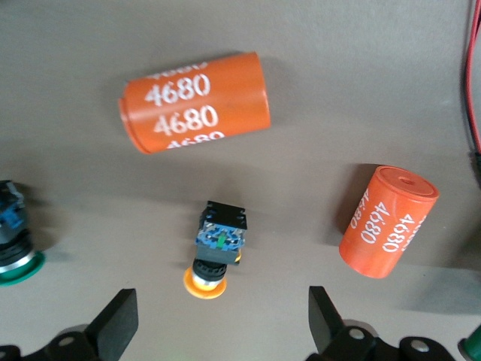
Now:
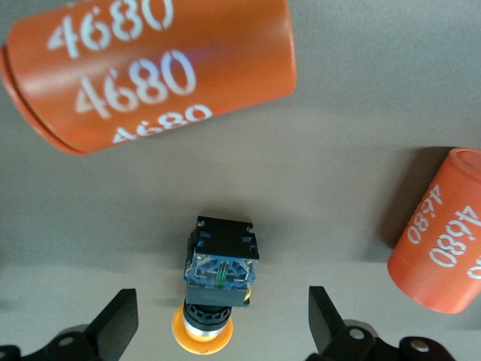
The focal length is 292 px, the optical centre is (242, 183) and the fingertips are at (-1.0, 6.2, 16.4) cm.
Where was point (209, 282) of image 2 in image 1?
[212, 244]
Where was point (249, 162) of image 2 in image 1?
[244, 165]
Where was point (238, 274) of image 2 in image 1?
[233, 239]
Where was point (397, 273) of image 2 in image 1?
[343, 250]
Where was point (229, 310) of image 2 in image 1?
[225, 267]
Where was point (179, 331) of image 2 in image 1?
[188, 281]
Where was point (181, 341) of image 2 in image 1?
[189, 288]
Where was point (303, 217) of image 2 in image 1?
[279, 207]
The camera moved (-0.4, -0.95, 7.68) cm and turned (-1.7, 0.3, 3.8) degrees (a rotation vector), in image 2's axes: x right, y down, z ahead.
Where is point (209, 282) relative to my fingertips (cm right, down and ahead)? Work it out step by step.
Same point in image 1: (212, 244)
Lens distortion: small
Corrected for the turn = (212, 244) rotated by (1.7, -0.3, -3.8) degrees = (214, 237)
Shift in y = 237 - 282 = -45 px
Pixels from centre = 237 - 183 = 54 px
Depth = (focal length * move down - pixels from centre * move ahead) / shift = (292 * (-0.95) - 54 * 7.68) / (-45) = (-277.4 - 414.72) / (-45) = -692.12 / (-45) = 15.4 cm
Right of the camera = (x - centre x) * depth / focal length = (209 - 242) * 15.4 / 292 = -1.7 cm
Down from the camera = (y - centre y) * depth / focal length = (282 - 183) * 15.4 / 292 = 5.2 cm
From the fingertips = (right, down, depth) - fingertips = (-1.7, 5.2, 15.4) - (-1.0, 6.2, 16.4) = (-0.7, -1.0, -1.0) cm
Between the fingers? maybe
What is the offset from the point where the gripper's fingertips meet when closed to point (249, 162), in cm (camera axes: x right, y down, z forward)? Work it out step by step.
Same point in image 1: (244, 165)
Lens distortion: small
Corrected for the turn = (244, 165) rotated by (1.7, -0.3, -3.8) degrees = (241, 156)
Shift in x = 241 - 249 = -8 px, too small to triangulate
Depth ~ 14.6 cm
Right of the camera = (x - centre x) * depth / focal length = (249 - 242) * 14.6 / 292 = 0.4 cm
Down from the camera = (y - centre y) * depth / focal length = (162 - 183) * 14.6 / 292 = -1.0 cm
From the fingertips = (right, down, depth) - fingertips = (0.4, -1.0, 14.6) - (-1.0, 6.2, 16.4) = (1.4, -7.2, -1.8) cm
Between the fingers? no
